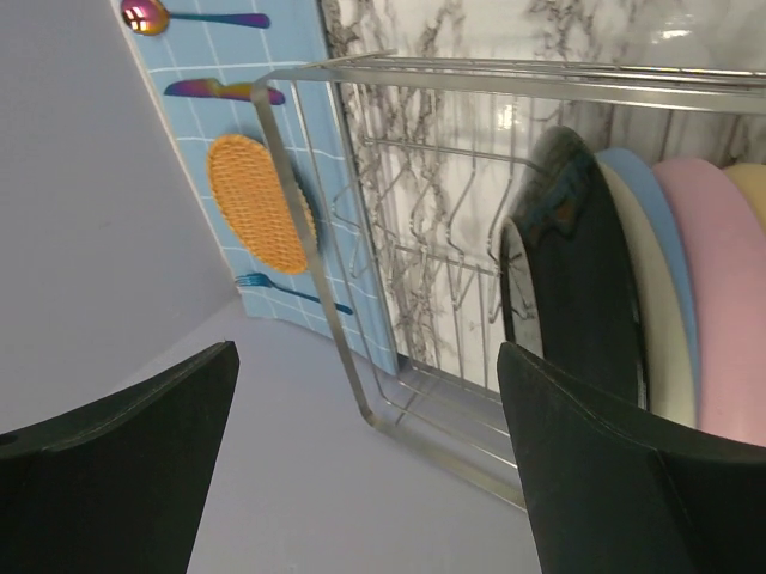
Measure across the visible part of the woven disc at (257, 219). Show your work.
True size ≈ 17.4 cm
Endpoints: (227, 135), (274, 268)
Apparent size = √((274 - 227)² + (268 - 135)²) = 141 px
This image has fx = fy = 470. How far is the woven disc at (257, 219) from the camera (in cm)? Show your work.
Depth = focal length × true size / apparent size = 470 × 17.4 / 141 = 58.0 cm
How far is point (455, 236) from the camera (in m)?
0.423
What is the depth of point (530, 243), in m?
0.227
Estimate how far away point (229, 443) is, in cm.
57.3
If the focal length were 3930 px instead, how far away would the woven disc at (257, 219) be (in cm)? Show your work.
Depth = focal length × true size / apparent size = 3930 × 17.4 / 141 = 485.0 cm
